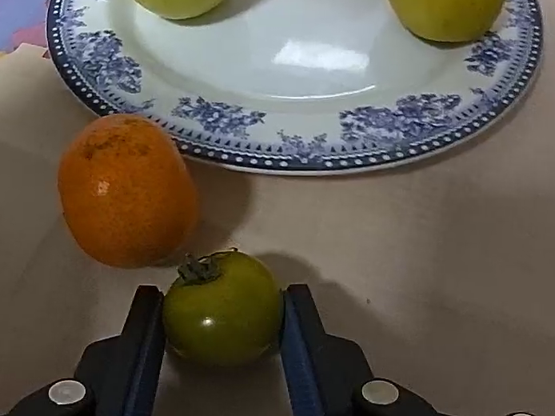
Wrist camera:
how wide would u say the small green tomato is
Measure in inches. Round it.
1 in.
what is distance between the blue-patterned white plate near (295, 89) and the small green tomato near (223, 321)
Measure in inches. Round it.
4 in.
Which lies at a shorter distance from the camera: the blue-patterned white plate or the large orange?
The large orange.
